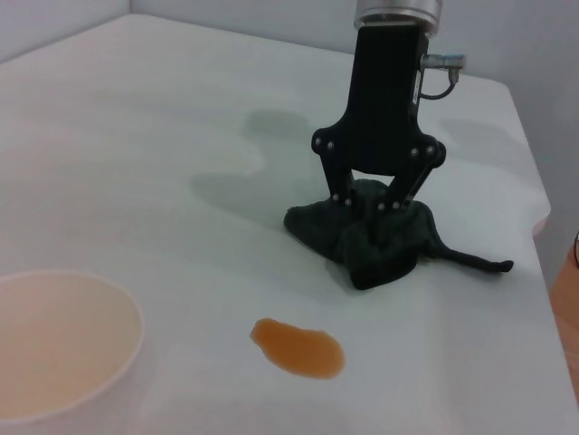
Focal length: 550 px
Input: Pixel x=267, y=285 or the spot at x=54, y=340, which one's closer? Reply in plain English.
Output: It looks like the spot at x=54, y=340 is nearer.
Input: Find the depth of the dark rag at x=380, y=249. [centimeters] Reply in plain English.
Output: Estimated at 38.7 cm.
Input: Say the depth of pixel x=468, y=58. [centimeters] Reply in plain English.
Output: 80.7 cm or so.
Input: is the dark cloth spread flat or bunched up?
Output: It's bunched up under the black gripper.
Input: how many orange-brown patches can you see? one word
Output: One
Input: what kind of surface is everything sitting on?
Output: A smooth white tabletop.
